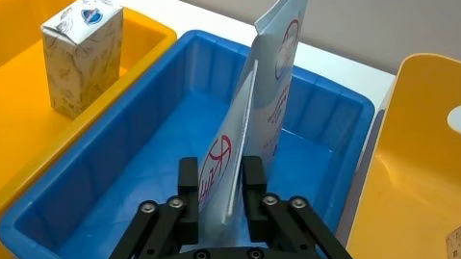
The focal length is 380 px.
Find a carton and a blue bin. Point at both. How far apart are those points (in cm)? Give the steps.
Carton: at (82, 38), depth ≈ 27.9 cm
Blue bin: at (64, 226), depth ≈ 27.1 cm
Gap across the image ≈ 13.8 cm
Depth gap = 27.9 - 27.1 = 0.8 cm
Total distance = √(gap across the image² + depth gap²) = √(13.8² + 0.8²) = 13.8 cm
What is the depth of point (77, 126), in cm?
26.4
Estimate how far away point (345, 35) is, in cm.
47.4
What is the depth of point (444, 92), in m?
0.301
